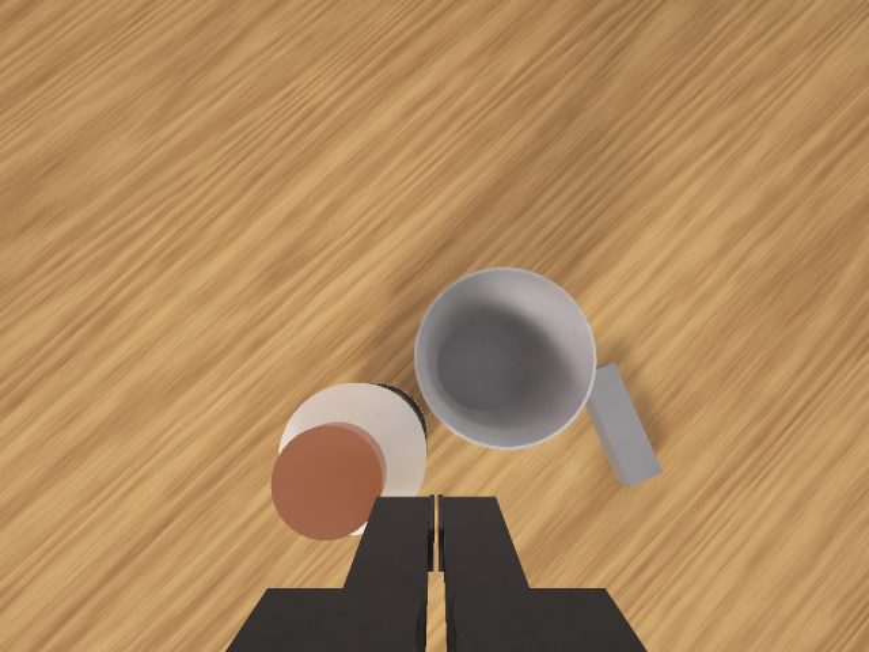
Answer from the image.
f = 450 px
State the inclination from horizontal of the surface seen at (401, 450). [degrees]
64 degrees
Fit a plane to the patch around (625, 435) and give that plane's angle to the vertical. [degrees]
90 degrees
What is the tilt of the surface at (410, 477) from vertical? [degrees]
26 degrees
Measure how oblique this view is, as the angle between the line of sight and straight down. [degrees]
8 degrees
